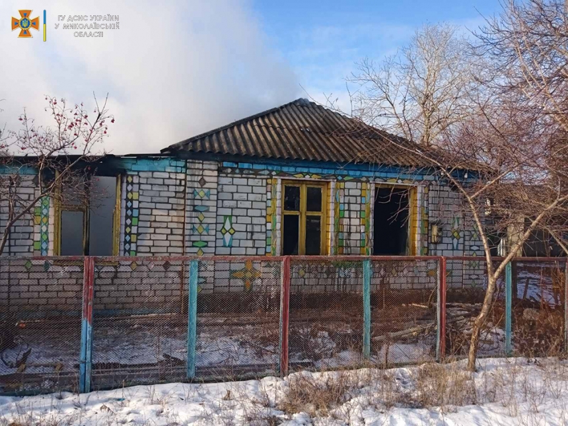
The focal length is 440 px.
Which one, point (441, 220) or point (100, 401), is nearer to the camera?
point (100, 401)

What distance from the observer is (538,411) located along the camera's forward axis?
4012 millimetres

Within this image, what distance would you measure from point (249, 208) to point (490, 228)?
4.33 m

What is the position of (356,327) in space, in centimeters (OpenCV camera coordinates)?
(86, 137, 520)

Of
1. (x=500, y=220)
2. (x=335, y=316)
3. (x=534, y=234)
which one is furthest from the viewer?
(x=534, y=234)

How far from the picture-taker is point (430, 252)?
32.1 feet

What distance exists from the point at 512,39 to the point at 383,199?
508cm

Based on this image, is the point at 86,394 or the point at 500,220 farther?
the point at 500,220

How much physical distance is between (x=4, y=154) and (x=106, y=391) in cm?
481

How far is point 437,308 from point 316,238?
4112 millimetres

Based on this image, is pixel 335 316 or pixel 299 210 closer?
pixel 335 316

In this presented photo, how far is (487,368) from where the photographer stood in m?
5.21

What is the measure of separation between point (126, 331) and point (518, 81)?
232 inches

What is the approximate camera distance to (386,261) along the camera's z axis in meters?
5.36

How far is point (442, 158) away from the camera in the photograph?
6.63 meters

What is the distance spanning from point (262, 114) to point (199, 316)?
7.19 metres

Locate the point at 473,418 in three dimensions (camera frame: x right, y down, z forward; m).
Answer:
(1.67, 1.82, 3.85)

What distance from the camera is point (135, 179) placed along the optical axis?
8.04m

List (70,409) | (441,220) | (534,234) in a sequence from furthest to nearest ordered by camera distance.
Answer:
(441,220) > (534,234) > (70,409)

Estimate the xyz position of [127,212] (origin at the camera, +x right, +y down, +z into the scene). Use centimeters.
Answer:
(-288, -1, 802)

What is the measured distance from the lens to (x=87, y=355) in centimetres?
436

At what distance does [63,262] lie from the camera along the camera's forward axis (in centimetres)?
702

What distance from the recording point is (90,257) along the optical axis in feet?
14.4
